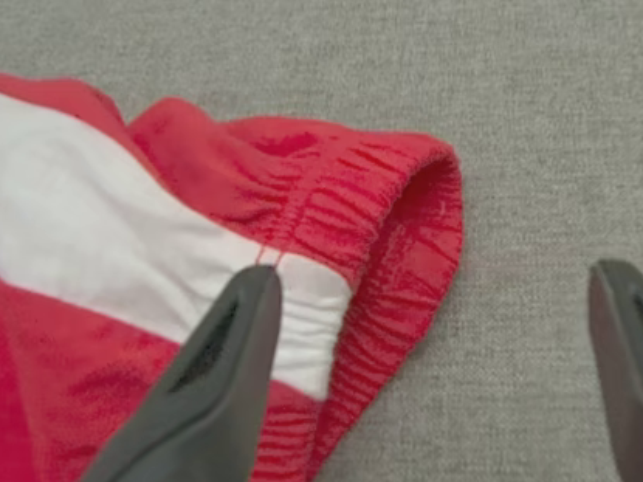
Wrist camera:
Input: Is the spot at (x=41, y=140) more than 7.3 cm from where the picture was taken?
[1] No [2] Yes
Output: 2
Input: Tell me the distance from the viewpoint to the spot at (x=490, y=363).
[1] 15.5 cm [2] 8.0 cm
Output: 1
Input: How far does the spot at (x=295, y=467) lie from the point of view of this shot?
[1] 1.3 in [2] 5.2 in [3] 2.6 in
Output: 2
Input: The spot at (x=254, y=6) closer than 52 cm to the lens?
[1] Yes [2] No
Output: 1
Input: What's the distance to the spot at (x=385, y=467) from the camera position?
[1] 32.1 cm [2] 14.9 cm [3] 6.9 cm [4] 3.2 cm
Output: 2
